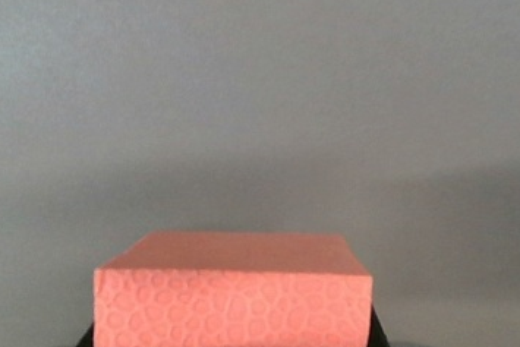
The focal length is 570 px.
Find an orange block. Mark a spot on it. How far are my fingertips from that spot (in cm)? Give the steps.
Where the fingertips would meet: at (241, 308), depth ≈ 16.4 cm
Orange block: at (232, 334), depth ≈ 11.8 cm
Forward = object depth − fingertip depth = 11.8 − 16.4 = -4.6 cm
Right of the fingertips ≈ 0.1 cm
Down from the fingertips ≈ -1.1 cm
Straight-line distance = √(forward² + right² + down²) = √((-4.6)² + 0.1² + (-1.1)²) = 4.7 cm
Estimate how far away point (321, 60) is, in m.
0.296
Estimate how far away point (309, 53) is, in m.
0.297
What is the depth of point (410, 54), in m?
0.287
